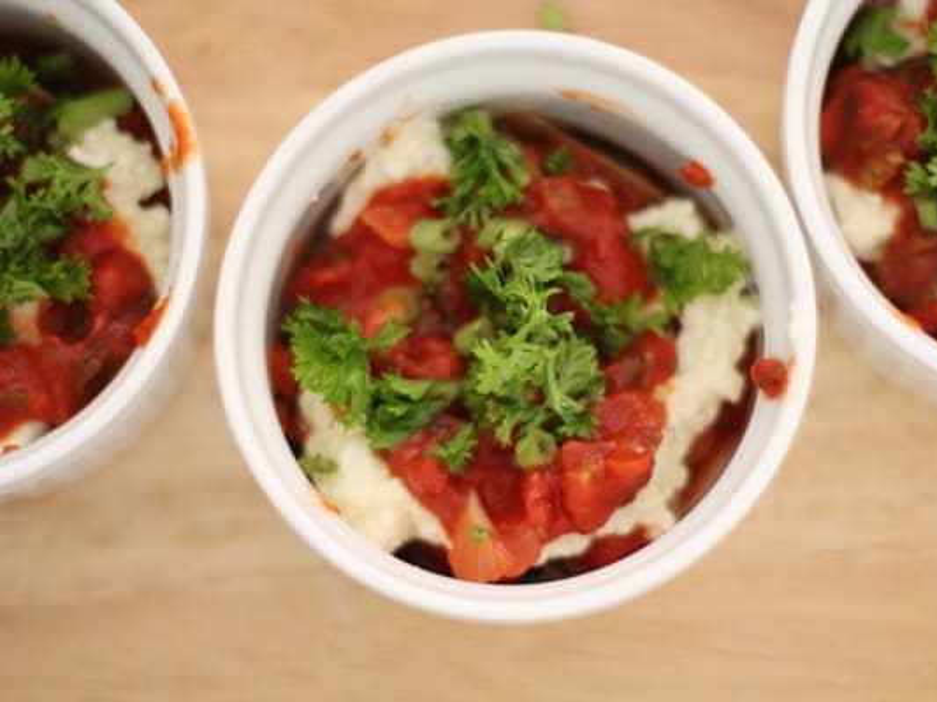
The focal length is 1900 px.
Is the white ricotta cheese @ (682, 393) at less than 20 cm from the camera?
No
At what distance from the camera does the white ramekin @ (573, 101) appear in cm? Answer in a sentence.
In this image, the depth of the white ramekin @ (573, 101) is roughly 30.6 cm.
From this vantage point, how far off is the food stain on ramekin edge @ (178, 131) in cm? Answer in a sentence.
The food stain on ramekin edge @ (178, 131) has a depth from the camera of 29.3 cm.
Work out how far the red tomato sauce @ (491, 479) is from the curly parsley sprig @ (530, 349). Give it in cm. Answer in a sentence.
The actual distance between the red tomato sauce @ (491, 479) and the curly parsley sprig @ (530, 349) is close to 2.5 cm.
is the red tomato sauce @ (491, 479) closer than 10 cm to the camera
No
